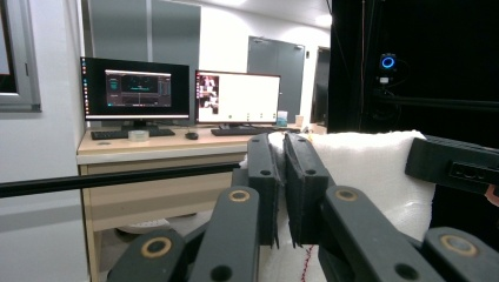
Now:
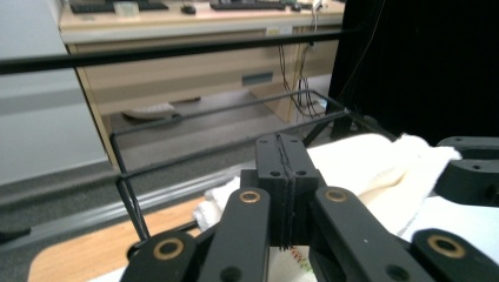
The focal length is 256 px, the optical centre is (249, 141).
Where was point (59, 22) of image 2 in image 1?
[78, 147]
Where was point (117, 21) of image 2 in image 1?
[128, 146]
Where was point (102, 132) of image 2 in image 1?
[92, 250]
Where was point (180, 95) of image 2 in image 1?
[177, 211]
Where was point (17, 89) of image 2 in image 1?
[19, 207]
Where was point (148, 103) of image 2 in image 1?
[144, 219]
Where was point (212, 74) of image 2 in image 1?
[209, 190]
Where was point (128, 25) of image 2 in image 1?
[138, 148]
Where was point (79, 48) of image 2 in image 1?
[89, 168]
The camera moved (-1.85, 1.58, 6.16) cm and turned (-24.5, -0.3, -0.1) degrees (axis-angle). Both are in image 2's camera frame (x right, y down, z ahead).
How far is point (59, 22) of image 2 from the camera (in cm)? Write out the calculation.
In image 1: (78, 147)
Lens distortion: small
With the camera's turn undone = (78, 147) rotated by (24.5, 0.3, 0.1) degrees = (65, 31)
Disparity in y = 31 - 22 = 9 px, too small to triangulate
Depth ~ 99.7 cm
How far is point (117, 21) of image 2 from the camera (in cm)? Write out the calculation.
In image 1: (128, 146)
Lens distortion: small
With the camera's turn undone = (128, 146) rotated by (24.5, 0.3, 0.1) degrees = (119, 30)
Disparity in y = 30 - 21 = 9 px, too small to triangulate
Depth ~ 107.4 cm
